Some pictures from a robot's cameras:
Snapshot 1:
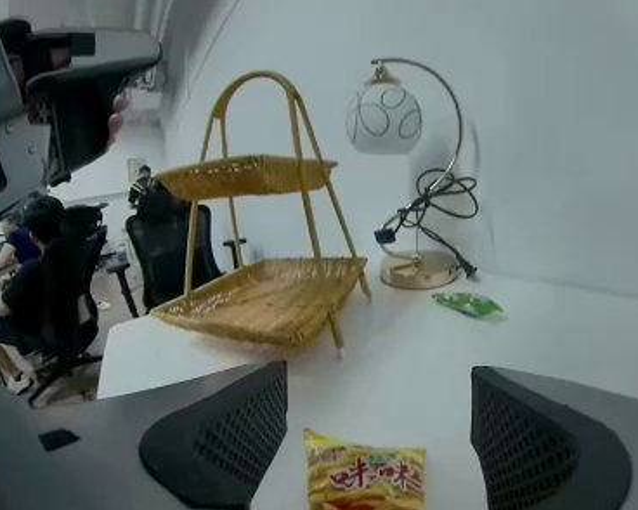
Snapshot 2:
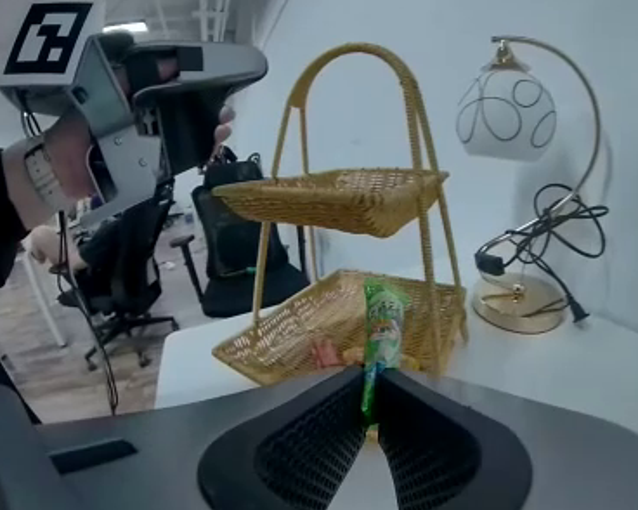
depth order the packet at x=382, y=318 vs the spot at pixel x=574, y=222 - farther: spot at pixel x=574, y=222
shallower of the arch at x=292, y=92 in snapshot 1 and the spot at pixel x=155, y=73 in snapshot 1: arch at x=292, y=92 in snapshot 1
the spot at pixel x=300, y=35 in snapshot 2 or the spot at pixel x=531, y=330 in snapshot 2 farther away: spot at pixel x=300, y=35 in snapshot 2
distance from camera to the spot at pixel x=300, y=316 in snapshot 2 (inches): 14.6
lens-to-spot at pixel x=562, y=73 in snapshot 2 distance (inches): 9.6
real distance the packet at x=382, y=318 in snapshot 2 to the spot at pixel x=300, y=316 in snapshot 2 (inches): 10.5
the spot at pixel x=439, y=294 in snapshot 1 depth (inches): 14.2
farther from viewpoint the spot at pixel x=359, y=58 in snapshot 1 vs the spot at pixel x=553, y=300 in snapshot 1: spot at pixel x=359, y=58 in snapshot 1
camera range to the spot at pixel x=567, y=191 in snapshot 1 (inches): 11.4
